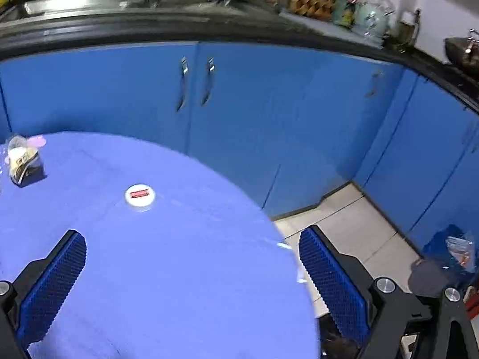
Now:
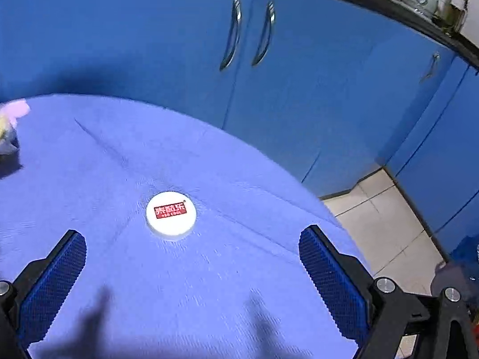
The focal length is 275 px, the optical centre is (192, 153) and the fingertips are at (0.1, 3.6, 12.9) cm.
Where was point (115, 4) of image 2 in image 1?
[94, 70]
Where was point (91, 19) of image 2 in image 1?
[79, 81]
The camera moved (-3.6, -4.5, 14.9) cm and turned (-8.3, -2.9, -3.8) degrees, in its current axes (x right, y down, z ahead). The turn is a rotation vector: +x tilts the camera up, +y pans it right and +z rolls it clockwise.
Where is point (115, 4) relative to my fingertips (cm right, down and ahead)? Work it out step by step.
Match in image 1: (94, 70)
Lens distortion: too large to triangulate
Estimated depth: about 27.3 cm
Right of the camera: about -8.9 cm
Down from the camera: about -17.1 cm
From the fingertips = (right, down, depth) - fingertips = (-8.9, -17.1, 27.3) - (0.1, 3.6, 12.9) = (-9.0, -20.7, 14.4) cm
If I closed now, would that point be between the fingertips? no
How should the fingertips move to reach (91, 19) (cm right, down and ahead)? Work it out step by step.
Match in image 1: (79, 81)
Lens distortion: too large to triangulate
Estimated depth: about 27.5 cm
Right of the camera: about -11.7 cm
Down from the camera: about -15.5 cm
From the fingertips = (right, down, depth) - fingertips = (-11.7, -15.5, 27.5) - (0.1, 3.6, 12.9) = (-11.8, -19.1, 14.6) cm
If I closed now, would that point be between the fingertips? no
